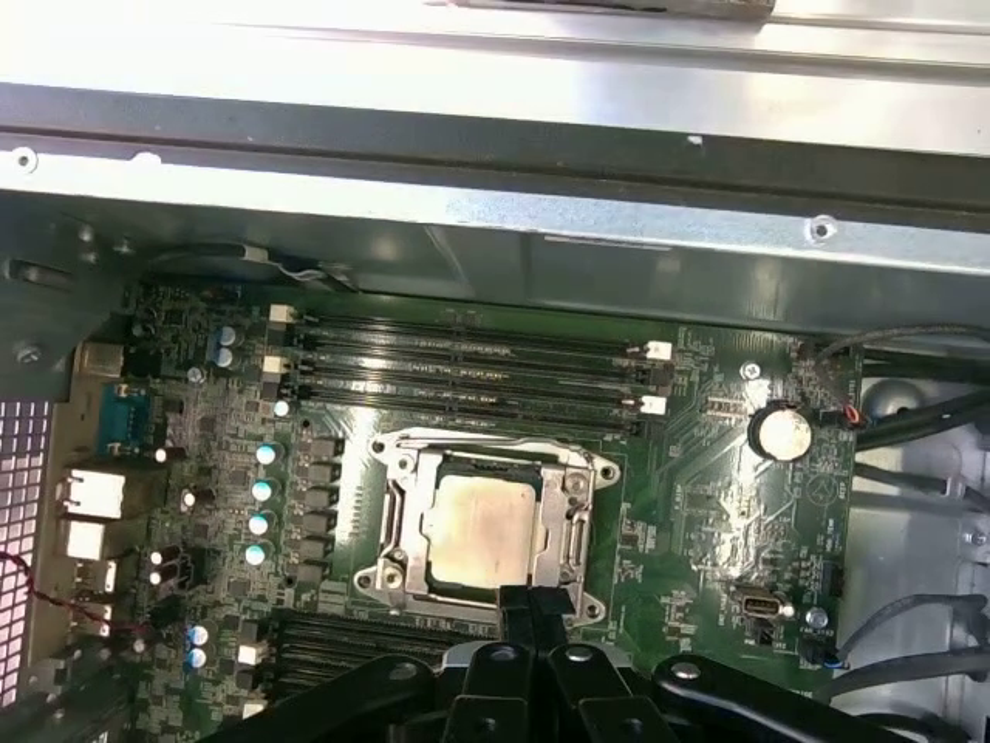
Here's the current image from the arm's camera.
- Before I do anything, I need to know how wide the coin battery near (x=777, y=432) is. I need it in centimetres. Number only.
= 2.4
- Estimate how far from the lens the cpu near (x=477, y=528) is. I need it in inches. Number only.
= 9.7
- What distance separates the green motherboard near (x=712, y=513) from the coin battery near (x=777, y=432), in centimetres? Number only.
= 4.1
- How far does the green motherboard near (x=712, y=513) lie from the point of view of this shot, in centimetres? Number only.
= 24.8
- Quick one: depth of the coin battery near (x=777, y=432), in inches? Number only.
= 9.5
